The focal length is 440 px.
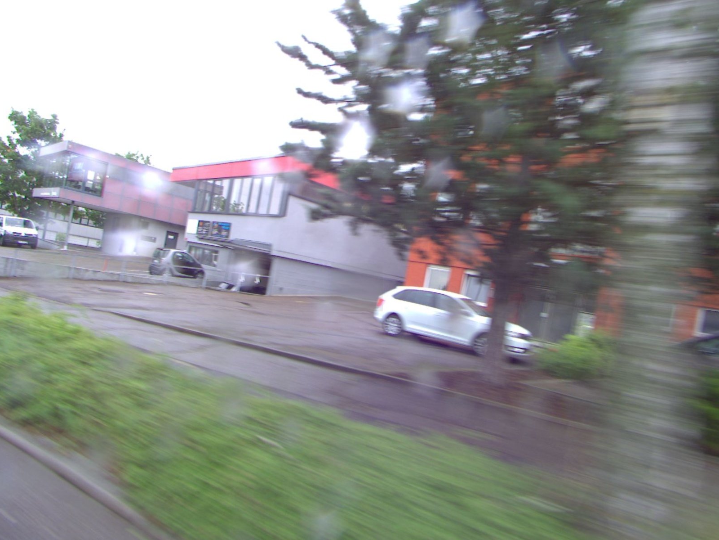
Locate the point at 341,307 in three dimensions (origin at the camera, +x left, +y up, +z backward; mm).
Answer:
(797, -1549, -18797)

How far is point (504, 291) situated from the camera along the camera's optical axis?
6.80 m

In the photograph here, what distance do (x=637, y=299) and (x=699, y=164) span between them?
0.74m

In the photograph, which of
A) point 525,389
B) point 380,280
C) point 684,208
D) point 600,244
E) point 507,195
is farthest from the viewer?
point 380,280

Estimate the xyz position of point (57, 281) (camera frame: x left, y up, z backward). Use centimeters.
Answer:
(985, -34, -1407)

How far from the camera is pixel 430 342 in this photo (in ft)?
41.0

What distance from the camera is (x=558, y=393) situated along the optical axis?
6.98 metres

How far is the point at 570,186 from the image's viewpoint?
503 cm

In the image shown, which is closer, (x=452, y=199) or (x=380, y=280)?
(x=452, y=199)

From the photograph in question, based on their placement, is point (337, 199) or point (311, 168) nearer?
point (311, 168)

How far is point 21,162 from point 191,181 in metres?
17.9

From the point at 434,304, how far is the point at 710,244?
289 inches

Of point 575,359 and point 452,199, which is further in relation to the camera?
point 575,359

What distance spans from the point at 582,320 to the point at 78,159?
108 ft

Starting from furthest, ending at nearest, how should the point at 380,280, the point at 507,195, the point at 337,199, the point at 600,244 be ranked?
1. the point at 380,280
2. the point at 337,199
3. the point at 600,244
4. the point at 507,195

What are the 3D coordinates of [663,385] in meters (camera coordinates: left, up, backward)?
(-1.47, -0.54, -2.19)

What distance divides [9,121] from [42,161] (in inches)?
170

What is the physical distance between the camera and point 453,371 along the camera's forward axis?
768cm

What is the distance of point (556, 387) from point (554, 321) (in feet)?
26.0

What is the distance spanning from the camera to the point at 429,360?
899 centimetres

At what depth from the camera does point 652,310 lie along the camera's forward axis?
2.28 metres

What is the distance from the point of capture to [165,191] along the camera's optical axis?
33.6 meters

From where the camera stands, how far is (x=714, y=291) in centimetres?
528
